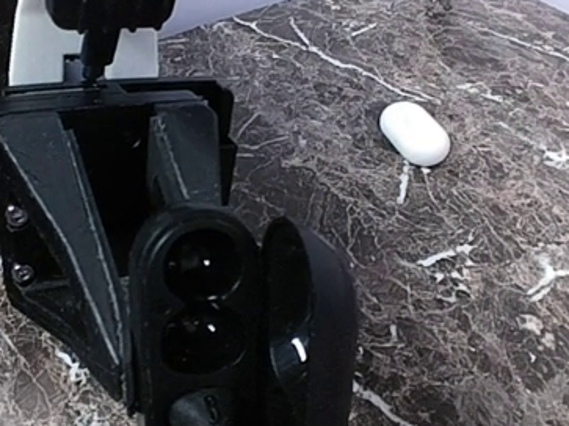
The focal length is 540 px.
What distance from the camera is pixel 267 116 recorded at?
0.453 metres

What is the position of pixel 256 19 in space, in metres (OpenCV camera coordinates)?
(-0.029, -0.226, 0.601)

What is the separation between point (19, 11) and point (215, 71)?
386 millimetres

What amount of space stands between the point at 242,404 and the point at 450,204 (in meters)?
0.288

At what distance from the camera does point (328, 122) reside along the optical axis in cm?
44.0

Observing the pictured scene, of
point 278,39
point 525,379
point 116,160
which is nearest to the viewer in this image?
point 116,160

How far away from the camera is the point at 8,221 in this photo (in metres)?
0.137

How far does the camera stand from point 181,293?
0.100m

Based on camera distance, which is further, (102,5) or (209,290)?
(102,5)

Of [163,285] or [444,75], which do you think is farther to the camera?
[444,75]

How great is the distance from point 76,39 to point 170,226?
0.319ft

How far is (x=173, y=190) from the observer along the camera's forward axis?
0.136 metres

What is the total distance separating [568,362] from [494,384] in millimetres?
48

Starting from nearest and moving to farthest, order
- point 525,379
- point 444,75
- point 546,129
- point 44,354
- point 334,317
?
point 334,317 < point 525,379 < point 44,354 < point 546,129 < point 444,75

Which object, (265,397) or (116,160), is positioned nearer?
(265,397)

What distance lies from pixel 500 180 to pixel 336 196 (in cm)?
12.3

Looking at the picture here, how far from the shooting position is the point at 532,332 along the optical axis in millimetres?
283

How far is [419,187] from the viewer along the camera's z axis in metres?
0.375

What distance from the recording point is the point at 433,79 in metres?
0.477

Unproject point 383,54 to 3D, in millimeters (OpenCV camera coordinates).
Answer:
(101, -156, 515)

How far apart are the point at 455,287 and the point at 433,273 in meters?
0.017

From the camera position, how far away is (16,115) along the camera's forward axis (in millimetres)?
133

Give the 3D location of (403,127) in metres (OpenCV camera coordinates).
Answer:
(0.090, -0.063, 0.393)
